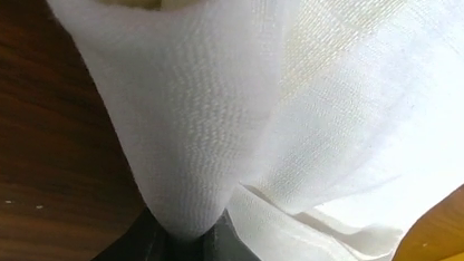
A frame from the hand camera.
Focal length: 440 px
How far are you from the napkin at pixel (185, 87)? Measure from the fingertips.
Answer:
~7.0cm
